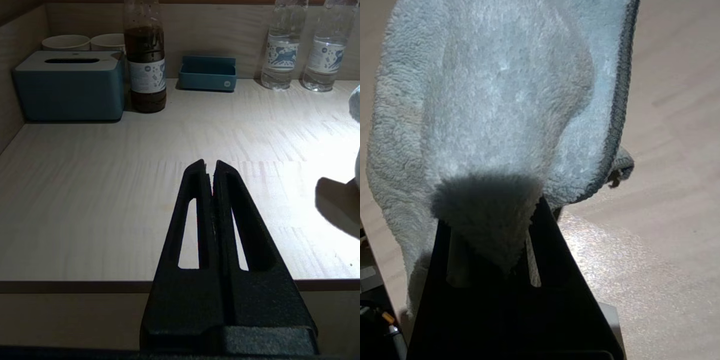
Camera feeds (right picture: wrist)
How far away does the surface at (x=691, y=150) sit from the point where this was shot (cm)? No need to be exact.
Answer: About 26 centimetres
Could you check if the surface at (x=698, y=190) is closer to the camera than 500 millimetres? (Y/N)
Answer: Y
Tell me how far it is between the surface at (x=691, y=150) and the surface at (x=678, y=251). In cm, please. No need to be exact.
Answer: About 6 centimetres
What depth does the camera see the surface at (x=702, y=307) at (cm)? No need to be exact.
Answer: About 24 centimetres
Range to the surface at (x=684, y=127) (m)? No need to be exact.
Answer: About 0.27 metres
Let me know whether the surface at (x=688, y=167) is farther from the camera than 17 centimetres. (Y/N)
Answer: Y
